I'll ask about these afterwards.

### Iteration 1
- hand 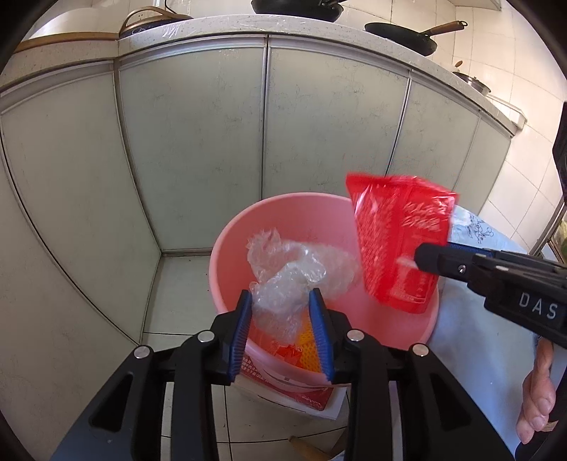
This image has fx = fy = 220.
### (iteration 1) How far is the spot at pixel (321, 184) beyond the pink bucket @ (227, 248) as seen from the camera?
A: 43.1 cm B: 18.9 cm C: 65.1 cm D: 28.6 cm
A


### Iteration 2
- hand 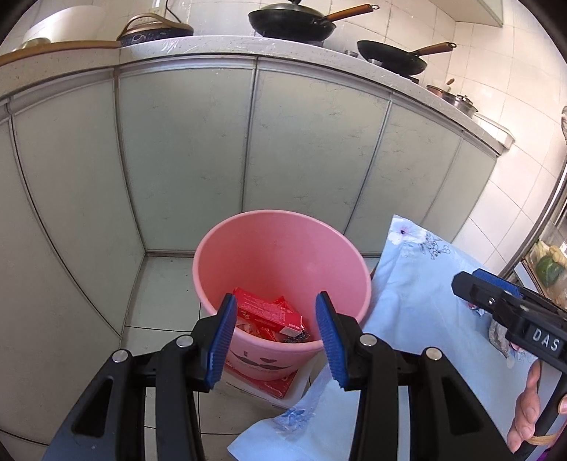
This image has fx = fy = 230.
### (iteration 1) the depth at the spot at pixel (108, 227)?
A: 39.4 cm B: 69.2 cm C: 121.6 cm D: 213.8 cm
A


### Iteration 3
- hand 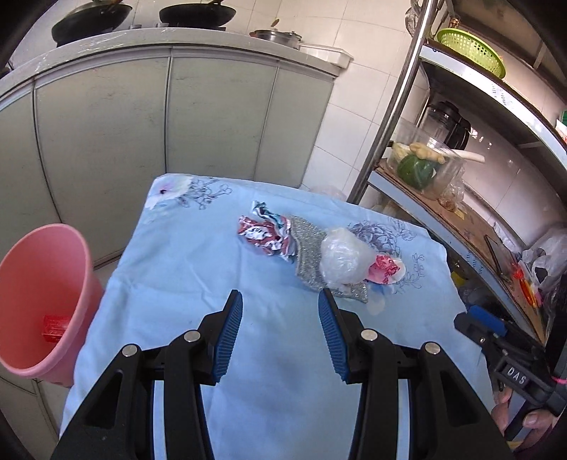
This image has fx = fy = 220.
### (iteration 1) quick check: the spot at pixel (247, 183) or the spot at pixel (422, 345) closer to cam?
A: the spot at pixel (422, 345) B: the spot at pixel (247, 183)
A


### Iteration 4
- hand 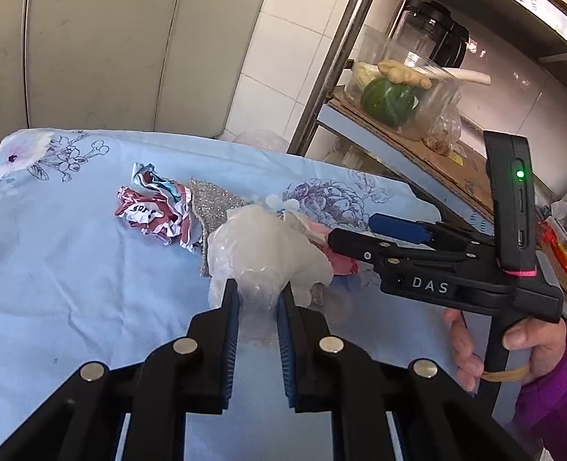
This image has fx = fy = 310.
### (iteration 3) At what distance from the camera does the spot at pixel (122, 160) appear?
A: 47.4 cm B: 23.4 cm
A


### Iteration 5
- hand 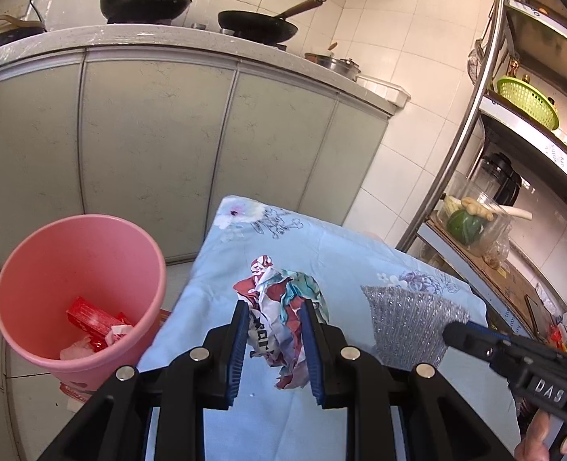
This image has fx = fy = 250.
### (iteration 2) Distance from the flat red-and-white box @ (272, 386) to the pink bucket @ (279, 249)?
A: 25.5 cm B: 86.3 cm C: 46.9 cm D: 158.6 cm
A

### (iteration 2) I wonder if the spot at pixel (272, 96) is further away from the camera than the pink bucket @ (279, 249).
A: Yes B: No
A

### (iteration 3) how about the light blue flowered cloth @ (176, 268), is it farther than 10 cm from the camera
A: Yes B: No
A

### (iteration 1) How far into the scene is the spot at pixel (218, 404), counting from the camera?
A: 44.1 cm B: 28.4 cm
A

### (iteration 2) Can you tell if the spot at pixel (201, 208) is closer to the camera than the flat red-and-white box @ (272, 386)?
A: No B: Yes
A

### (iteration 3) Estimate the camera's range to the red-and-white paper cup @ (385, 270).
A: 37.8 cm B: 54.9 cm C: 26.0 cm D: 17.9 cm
C

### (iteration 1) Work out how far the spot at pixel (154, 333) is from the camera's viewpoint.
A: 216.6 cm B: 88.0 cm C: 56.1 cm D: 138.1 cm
C

